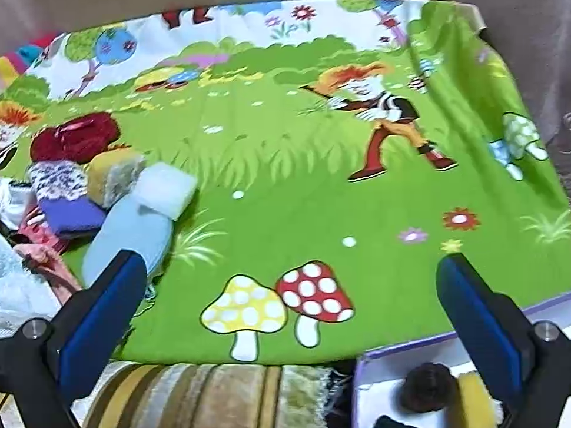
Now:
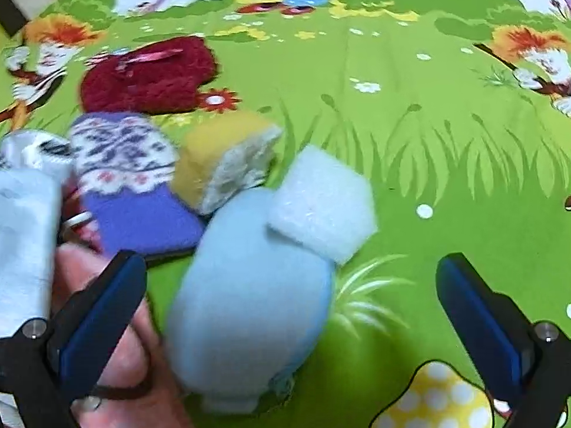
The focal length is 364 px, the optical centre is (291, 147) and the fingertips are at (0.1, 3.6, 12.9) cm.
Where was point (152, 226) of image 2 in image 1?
[77, 216]
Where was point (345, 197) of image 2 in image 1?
[176, 180]
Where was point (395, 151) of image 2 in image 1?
[224, 164]
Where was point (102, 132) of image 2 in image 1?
[47, 168]
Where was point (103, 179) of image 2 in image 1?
[49, 191]
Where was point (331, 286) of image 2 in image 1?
[169, 232]
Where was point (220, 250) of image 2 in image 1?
[113, 222]
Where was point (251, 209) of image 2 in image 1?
[132, 200]
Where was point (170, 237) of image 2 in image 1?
[87, 221]
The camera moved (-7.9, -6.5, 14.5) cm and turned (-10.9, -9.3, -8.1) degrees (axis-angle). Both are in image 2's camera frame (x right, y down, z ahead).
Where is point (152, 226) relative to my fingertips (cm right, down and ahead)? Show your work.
Match in image 1: (77, 216)
Lens distortion: noticeable, but triangulation still works here
Without the rotation = (77, 216) rotated by (10.9, 9.3, 8.1) degrees = (150, 119)
Parallax in y = 119 - 226 = -107 px
Pixels from centre = 119 - 147 = -28 px
Depth = (focal length * move down - pixels from centre * move ahead) / parallax = (364 * (-6.5) - (-28) * 14.5) / (-107) = (-2366 - (-406)) / (-107) = -1960 / (-107) = 18.3 cm
Right of the camera: about -7.5 cm
Down from the camera: about 4.3 cm
Offset = (right, down, depth) - fingertips = (-7.5, 4.3, 18.3) - (0.1, 3.6, 12.9) = (-7.6, 0.7, 5.4) cm
Between the fingers? no
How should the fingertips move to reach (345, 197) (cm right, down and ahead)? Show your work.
Match in image 1: (176, 180)
Lens distortion: too large to triangulate
Depth by eye: about 17.4 cm
Right of the camera = (x - centre x) * depth / focal length = (345 - 291) * 17.4 / 364 = 2.6 cm
Down from the camera = (y - centre y) * depth / focal length = (197 - 147) * 17.4 / 364 = 2.4 cm
Offset = (right, down, depth) - fingertips = (2.6, 2.4, 17.4) - (0.1, 3.6, 12.9) = (2.5, -1.2, 4.5) cm
Between the fingers? no
